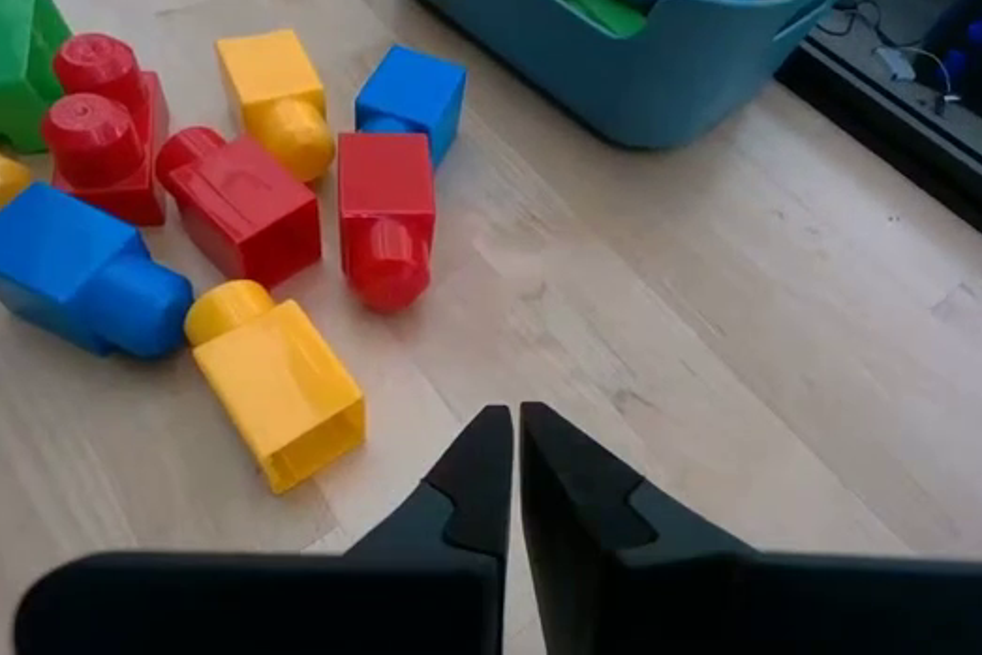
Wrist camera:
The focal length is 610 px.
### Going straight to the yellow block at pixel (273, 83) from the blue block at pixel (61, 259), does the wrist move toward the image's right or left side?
right

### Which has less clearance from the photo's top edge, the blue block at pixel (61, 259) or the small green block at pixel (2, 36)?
the small green block

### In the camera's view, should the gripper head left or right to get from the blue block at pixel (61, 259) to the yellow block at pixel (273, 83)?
right

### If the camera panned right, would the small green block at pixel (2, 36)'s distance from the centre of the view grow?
yes

